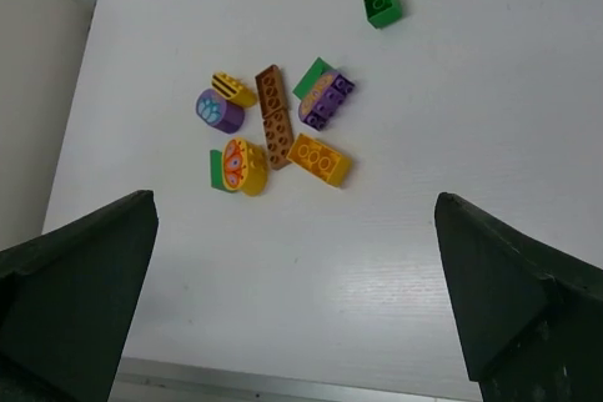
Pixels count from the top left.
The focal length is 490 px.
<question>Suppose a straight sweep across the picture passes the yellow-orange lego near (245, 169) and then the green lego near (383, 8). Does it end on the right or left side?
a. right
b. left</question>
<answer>a</answer>
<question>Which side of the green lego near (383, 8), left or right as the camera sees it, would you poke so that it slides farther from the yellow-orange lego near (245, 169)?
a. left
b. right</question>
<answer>a</answer>
